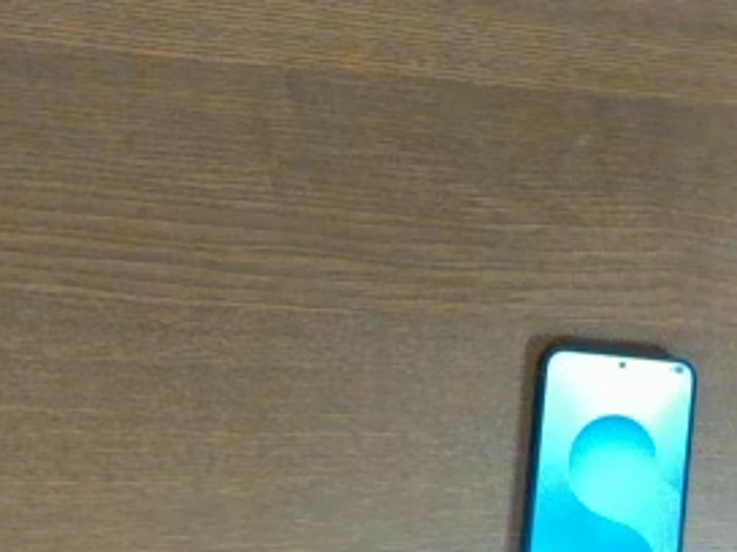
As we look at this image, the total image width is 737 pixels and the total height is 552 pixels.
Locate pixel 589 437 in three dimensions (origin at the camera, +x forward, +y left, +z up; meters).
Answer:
(0.400, -0.098, -0.072)

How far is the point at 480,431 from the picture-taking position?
396 mm

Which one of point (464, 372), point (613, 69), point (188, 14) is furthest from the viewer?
point (613, 69)

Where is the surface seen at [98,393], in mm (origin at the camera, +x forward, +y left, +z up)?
(353, 111, -48)

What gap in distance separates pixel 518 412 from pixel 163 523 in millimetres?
164

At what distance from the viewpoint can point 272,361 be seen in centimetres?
37.3

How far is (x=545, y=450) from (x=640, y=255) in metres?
0.10

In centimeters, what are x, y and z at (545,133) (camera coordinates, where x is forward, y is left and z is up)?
(41.2, -8.1, 6.5)

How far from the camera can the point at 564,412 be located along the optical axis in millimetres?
398

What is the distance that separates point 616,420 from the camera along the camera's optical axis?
0.40 metres

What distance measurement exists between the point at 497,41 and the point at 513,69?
0.01 m

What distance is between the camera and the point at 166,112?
36.7cm

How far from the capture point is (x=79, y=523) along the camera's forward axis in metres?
0.35

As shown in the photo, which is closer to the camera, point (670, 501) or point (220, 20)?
point (220, 20)

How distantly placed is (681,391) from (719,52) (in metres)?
0.17

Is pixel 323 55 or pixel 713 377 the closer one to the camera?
pixel 323 55

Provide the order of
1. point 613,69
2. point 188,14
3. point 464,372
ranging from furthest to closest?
point 613,69
point 464,372
point 188,14

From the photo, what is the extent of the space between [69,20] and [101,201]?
0.08 m

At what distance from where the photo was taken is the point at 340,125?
15.21 inches

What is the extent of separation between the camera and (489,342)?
39.9cm

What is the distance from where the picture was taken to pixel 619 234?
0.42 meters

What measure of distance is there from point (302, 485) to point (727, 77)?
0.926ft
